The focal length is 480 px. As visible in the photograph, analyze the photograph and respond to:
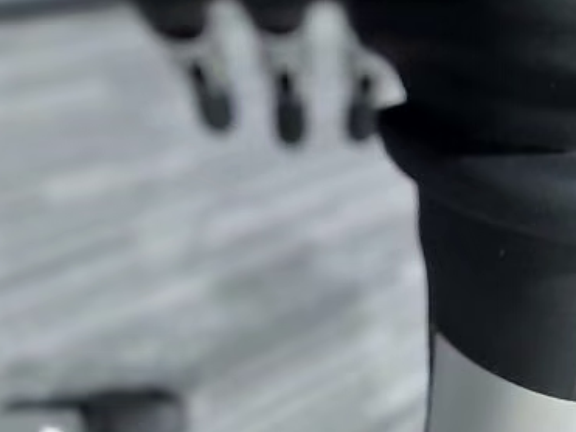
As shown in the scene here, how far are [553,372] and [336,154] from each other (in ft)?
2.00

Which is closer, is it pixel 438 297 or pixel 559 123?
pixel 559 123

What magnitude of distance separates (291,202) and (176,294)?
0.18 metres

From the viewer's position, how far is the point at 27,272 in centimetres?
57.1

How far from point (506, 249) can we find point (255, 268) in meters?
0.55

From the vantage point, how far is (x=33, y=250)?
57.8 cm

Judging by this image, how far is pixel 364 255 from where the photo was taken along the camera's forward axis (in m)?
0.66

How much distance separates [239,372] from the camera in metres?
0.59

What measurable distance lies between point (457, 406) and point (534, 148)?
0.210 ft

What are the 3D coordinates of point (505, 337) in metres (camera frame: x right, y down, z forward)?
(0.045, 0.025, 0.095)

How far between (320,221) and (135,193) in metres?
0.23

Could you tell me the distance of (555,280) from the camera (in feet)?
0.28

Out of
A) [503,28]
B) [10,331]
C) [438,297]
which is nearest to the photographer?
[503,28]

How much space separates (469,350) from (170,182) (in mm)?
561

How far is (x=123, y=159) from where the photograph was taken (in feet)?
2.04

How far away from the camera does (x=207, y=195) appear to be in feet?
2.08

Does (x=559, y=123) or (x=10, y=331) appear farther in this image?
(x=10, y=331)

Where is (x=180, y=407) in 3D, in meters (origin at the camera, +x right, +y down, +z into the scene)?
(-0.119, 0.217, 0.564)

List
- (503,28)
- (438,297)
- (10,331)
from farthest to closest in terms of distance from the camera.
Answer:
(10,331)
(438,297)
(503,28)

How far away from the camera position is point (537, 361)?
0.09m

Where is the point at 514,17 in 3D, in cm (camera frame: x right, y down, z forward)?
(3.4, -3.0, 7.0)

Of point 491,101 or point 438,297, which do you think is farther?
point 438,297

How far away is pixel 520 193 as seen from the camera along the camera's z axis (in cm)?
7.7
